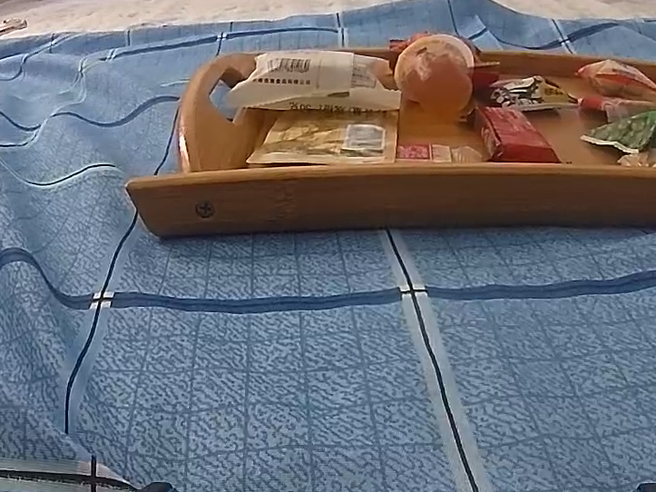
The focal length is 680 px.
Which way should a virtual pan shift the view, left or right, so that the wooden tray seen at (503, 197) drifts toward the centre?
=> Right
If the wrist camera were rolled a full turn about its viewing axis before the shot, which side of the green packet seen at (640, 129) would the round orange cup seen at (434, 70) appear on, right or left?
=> Left
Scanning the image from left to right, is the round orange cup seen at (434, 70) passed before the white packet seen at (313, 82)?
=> No
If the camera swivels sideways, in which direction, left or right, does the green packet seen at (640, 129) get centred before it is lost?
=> Right
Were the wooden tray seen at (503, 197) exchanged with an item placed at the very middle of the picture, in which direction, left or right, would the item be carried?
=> Right
